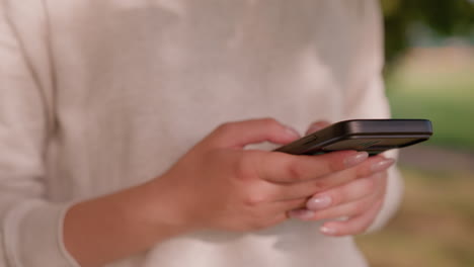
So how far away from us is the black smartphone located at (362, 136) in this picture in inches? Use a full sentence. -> The camera's distance to the black smartphone located at (362, 136) comes out to 21.2 inches.
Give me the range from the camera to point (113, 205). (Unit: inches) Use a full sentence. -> In this image, the depth of point (113, 205) is roughly 24.8 inches.
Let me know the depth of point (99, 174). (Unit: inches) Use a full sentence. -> In this image, the depth of point (99, 174) is roughly 27.1 inches.
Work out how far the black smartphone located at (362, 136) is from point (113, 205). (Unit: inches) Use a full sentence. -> From the black smartphone located at (362, 136) to point (113, 205) it is 8.7 inches.
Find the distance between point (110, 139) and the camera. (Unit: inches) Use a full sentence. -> The range from the camera to point (110, 139) is 26.6 inches.
